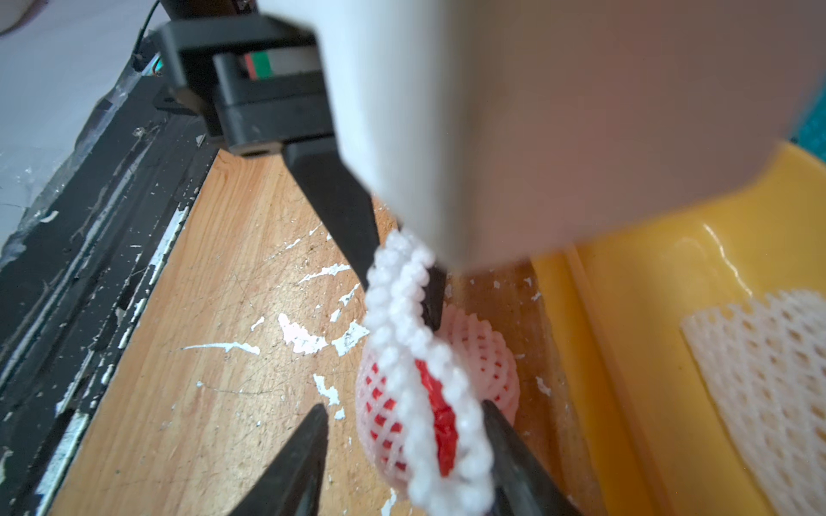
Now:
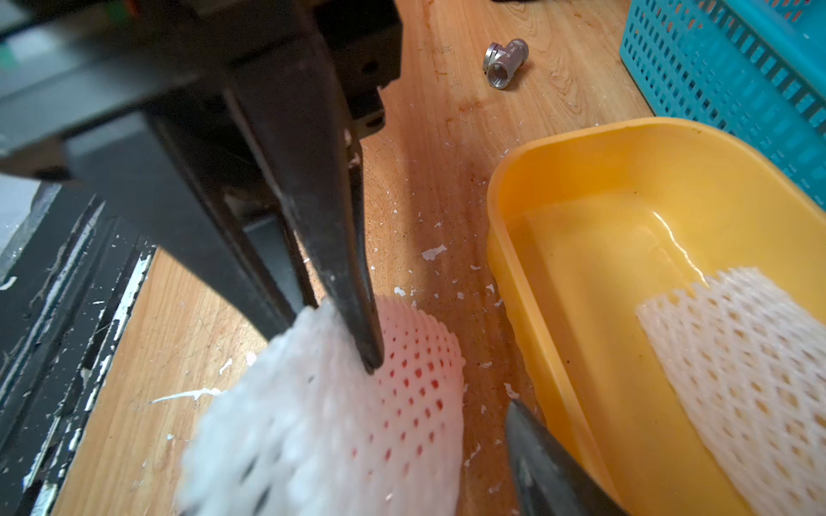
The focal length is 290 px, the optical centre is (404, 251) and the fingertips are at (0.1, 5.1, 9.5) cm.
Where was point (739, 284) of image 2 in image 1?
[801, 306]
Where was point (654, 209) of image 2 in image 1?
[706, 224]
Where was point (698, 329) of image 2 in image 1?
[752, 346]
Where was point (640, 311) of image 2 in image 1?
[688, 323]
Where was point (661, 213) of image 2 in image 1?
[712, 228]
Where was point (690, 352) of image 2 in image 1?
[741, 368]
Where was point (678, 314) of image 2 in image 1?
[731, 329]
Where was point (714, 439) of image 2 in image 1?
[758, 458]
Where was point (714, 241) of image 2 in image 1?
[771, 262]
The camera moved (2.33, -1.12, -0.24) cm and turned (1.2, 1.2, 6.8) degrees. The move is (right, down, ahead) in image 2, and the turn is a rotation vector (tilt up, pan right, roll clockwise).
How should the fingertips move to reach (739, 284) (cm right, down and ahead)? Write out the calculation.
Same point in image 1: (801, 306)
Lens distortion: small
With the camera's turn undone = (801, 306) rotated by (-1.2, -1.2, -6.8) degrees = (789, 265)
Shift in x = 789 − 739 = 50 px
Pixels from centre = 789 − 404 = 385 px
Depth = (focal length × move right − pixels from centre × move ahead) ÷ shift = (290 × 2.33 − 385 × (-0.24)) ÷ 50 = (675.7 − (-92.4)) ÷ 50 = 768.1 ÷ 50 = 15.4 cm
Right of the camera = (x − centre x) × depth ÷ focal length = (739 − 404) × 15.4 ÷ 290 = 17.8 cm
Down from the camera = (y − centre y) × depth ÷ focal length = (284 − 251) × 15.4 ÷ 290 = 1.8 cm
Offset = (right, down, depth) − fingertips = (17.8, 1.8, 15.4) − (0.1, 5.1, 9.5) = (17.7, -3.3, 5.9) cm
Between the fingers? no
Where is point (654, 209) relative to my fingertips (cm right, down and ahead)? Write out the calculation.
Same point in image 1: (706, 224)
Lens distortion: small
With the camera's turn undone = (706, 224) rotated by (-1.2, -1.2, -6.8) degrees = (688, 196)
Shift in x = 688 − 654 = 34 px
Pixels from centre = 688 − 404 = 284 px
Depth = (focal length × move right − pixels from centre × move ahead) ÷ shift = (290 × 2.33 − 284 × (-0.24)) ÷ 34 = (675.7 − (-68.16)) ÷ 34 = 743.86 ÷ 34 = 21.9 cm
Right of the camera ≈ 19.0 cm
Down from the camera ≈ -3.0 cm
Offset = (right, down, depth) − fingertips = (19.0, -3.0, 21.9) − (0.1, 5.1, 9.5) = (18.9, -8.1, 12.4) cm
Between the fingers? no
